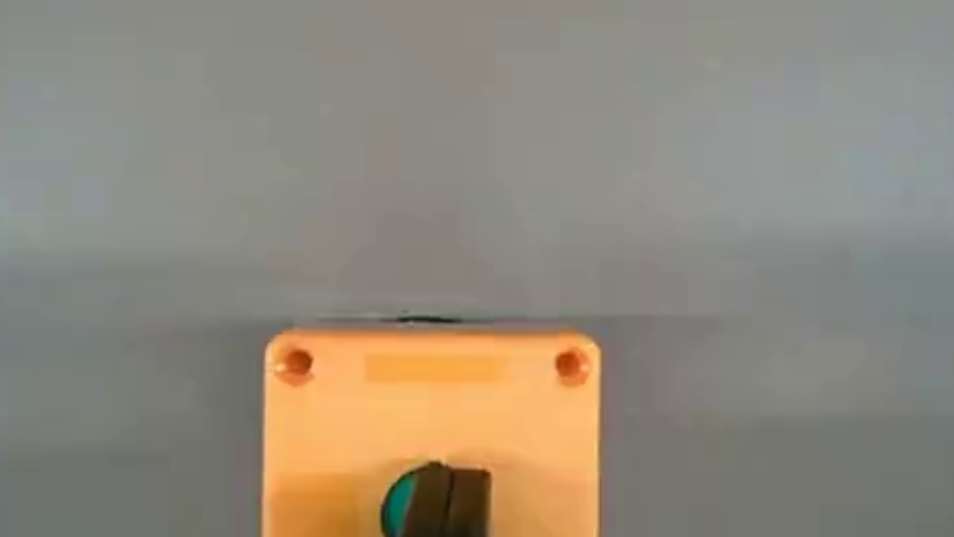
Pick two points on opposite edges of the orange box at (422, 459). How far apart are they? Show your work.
Physical size ≈ 7.4 cm
Endpoints: (264, 459), (600, 459)
Size in the image = 600 - 264 = 336 px
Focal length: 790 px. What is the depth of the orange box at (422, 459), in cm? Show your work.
Depth = focal length * physical size / size in the image = 790 * 7.4 / 336 = 17.4 cm
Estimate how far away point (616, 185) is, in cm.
24.0
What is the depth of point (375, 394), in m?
0.174
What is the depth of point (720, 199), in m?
0.243
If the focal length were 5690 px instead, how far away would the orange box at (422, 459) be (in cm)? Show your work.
Depth = focal length * physical size / size in the image = 5690 * 7.4 / 336 = 125.3 cm
